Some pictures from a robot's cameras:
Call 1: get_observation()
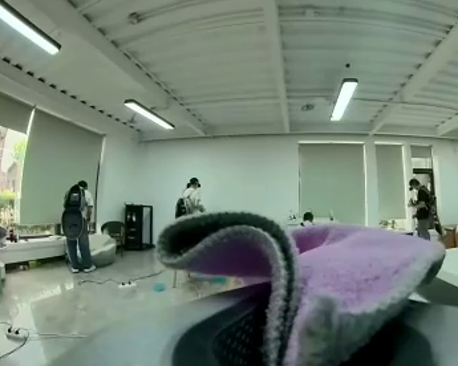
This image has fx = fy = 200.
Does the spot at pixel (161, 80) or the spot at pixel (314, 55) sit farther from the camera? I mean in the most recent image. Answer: spot at pixel (161, 80)
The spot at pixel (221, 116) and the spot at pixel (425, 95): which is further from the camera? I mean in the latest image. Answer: spot at pixel (221, 116)
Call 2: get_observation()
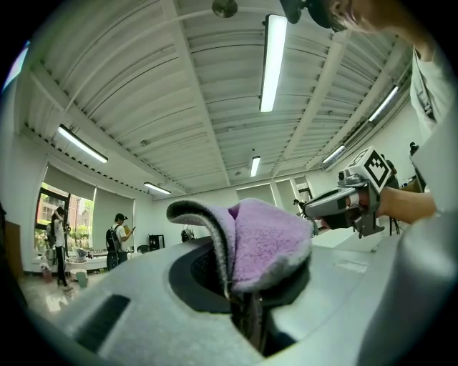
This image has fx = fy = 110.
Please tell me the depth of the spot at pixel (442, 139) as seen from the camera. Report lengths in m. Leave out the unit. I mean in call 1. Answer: 2.97
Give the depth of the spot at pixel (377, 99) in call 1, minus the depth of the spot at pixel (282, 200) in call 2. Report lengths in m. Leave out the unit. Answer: -1.79
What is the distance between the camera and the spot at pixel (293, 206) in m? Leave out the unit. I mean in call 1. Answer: 4.11
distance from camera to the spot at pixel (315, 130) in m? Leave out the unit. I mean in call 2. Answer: 2.32
